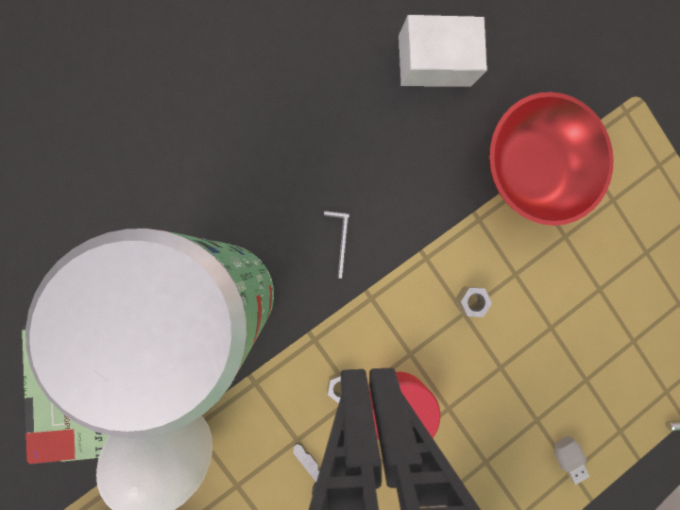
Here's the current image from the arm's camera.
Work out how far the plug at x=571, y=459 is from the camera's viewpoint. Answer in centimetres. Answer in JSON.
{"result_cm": 24.2}

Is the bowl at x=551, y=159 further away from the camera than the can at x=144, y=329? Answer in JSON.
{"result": true}

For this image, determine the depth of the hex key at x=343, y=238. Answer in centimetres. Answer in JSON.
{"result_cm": 23.3}

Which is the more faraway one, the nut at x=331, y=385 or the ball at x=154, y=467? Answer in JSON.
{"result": "nut"}

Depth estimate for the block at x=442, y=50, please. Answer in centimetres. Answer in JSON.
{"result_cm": 22.2}

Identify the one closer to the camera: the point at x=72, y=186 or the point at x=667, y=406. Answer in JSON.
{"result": "point at x=72, y=186"}

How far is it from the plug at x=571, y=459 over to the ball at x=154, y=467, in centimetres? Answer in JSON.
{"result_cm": 26.6}

